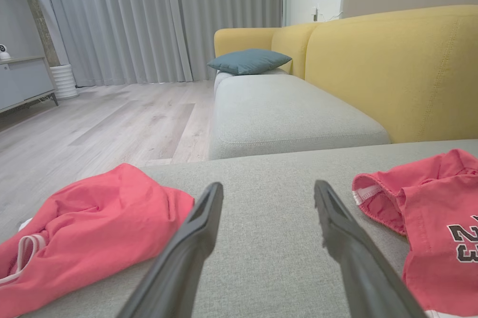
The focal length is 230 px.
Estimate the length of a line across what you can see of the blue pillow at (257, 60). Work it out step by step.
Actual size: about 65.7 cm
Opposite edges: (207, 64), (291, 59)
Size in pixels = sqrt((291 - 207)^2 + (64 - 59)^2) = 84 px
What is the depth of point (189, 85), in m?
3.23
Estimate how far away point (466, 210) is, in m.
0.23
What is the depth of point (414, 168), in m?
0.29
